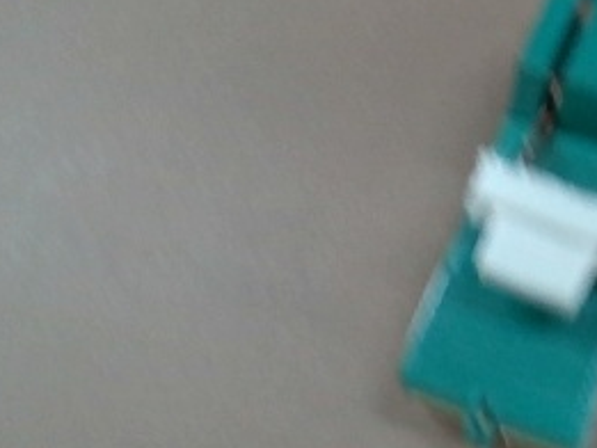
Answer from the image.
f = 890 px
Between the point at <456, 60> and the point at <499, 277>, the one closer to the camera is the point at <499, 277>.
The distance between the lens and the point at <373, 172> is 25.1 cm.
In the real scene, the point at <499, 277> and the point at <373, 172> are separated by 7.6 cm, point to point.
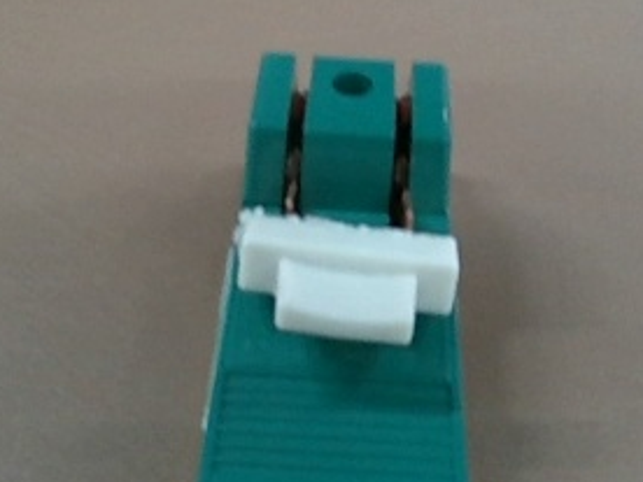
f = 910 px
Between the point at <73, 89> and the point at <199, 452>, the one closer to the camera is the point at <199, 452>.
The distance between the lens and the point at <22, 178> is 23.8 cm.
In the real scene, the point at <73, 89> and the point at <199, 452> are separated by 13.2 cm, point to point.
